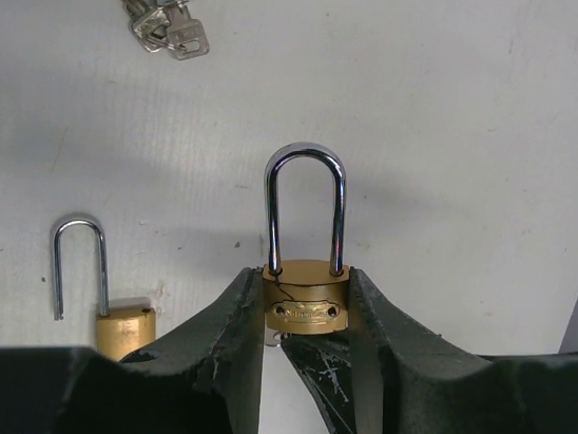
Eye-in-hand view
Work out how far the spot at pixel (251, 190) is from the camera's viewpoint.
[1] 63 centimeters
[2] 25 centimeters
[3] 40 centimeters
[2]
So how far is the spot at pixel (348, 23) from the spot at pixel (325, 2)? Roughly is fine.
2 centimeters
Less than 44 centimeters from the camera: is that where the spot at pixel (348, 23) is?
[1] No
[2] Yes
[2]
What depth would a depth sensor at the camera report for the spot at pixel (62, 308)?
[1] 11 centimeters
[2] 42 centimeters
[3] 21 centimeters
[3]
